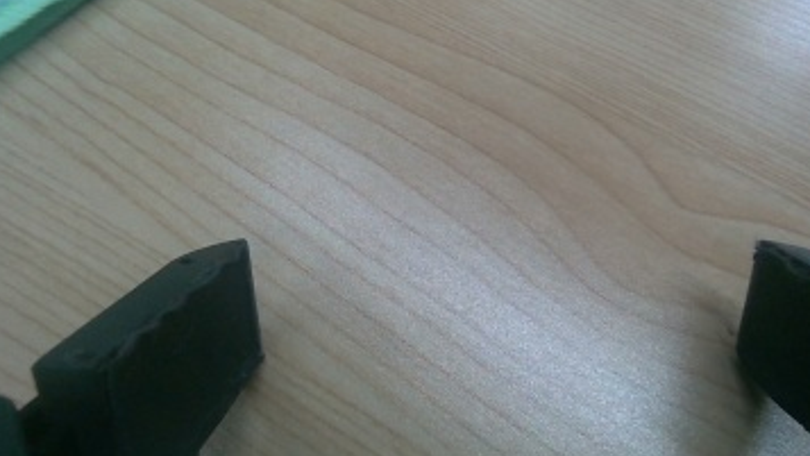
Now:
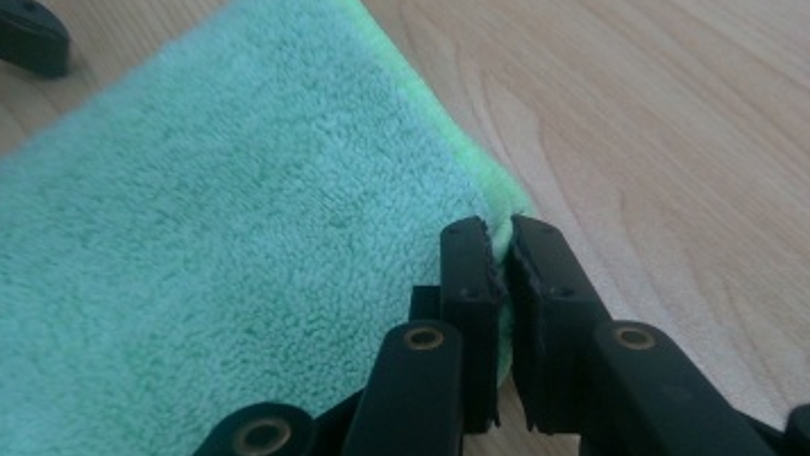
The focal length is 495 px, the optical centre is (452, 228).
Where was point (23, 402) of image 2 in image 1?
out of view
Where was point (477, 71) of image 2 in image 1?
out of view
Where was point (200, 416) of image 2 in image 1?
out of view
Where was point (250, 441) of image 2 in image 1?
on the gripper
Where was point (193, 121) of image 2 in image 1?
out of view
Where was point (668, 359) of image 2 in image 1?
on the gripper
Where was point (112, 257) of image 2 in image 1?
out of view
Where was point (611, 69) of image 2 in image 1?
out of view
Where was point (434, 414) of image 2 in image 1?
on the gripper
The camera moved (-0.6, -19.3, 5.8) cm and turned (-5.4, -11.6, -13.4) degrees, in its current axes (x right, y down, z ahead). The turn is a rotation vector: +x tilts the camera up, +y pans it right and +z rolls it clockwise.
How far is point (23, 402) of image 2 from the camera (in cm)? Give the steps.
Same point in image 1: out of view, so can't triangulate
Estimated depth ≈ 9.5 cm
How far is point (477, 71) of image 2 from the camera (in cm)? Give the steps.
Same point in image 1: out of view, so can't triangulate
Estimated depth ≈ 14.3 cm
